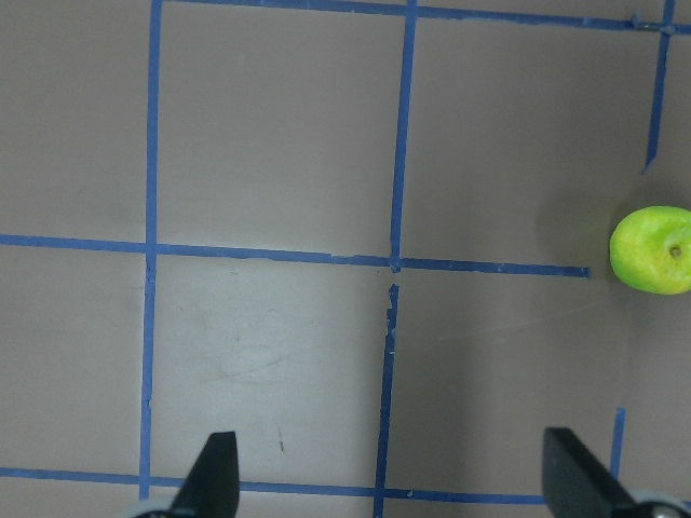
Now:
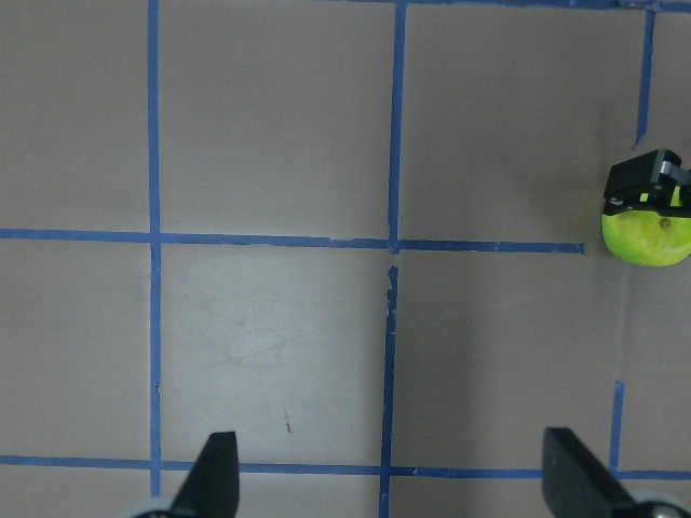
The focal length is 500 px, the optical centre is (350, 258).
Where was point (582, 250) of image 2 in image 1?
[587, 275]
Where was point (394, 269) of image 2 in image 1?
[395, 287]
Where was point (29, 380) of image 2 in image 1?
[17, 390]
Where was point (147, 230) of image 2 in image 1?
[143, 240]
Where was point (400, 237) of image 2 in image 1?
[401, 256]
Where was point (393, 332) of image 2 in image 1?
[392, 352]
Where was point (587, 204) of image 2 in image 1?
[595, 229]
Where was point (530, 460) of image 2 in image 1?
[527, 486]
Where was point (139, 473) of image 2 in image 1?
[128, 488]
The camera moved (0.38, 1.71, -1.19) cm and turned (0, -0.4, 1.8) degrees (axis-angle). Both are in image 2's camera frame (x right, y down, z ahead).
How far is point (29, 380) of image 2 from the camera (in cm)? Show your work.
Same point in image 1: (17, 390)
Lens distortion: small
With the camera's turn undone = (17, 390) rotated by (0, 0.4, -1.8) degrees = (26, 400)
Disparity in y = 400 - 380 = 20 px
Pixels from centre = 400 - 258 = 142 px
Depth = (focal length * move down - pixels from centre * move ahead) / disparity = (500 * 1.71 - 142 * (-1.19)) / 20 = (855 - (-168.98)) / 20 = 1023.98 / 20 = 51.2 cm
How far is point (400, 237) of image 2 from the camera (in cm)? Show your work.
Same point in image 1: (401, 256)
Lens distortion: small
With the camera's turn undone = (401, 256) rotated by (0, 0.4, -1.8) degrees = (404, 254)
Disparity in y = 254 - 237 = 17 px
Pixels from centre = 254 - 258 = -4 px
Depth = (focal length * move down - pixels from centre * move ahead) / disparity = (500 * 1.71 - (-4) * (-1.19)) / 17 = (855 - 4.76) / 17 = 850.24 / 17 = 50.0 cm
